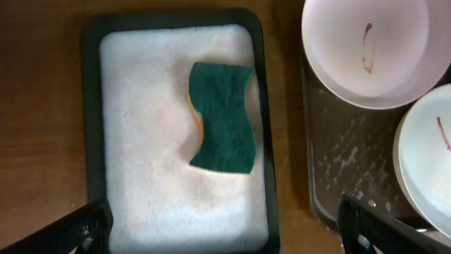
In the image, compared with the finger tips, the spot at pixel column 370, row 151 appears higher.
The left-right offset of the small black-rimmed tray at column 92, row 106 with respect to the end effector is 15 cm left.
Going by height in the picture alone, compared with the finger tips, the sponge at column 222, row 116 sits higher.
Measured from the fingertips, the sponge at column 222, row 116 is 15 cm away.
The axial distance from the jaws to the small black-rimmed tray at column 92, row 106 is 17 cm.
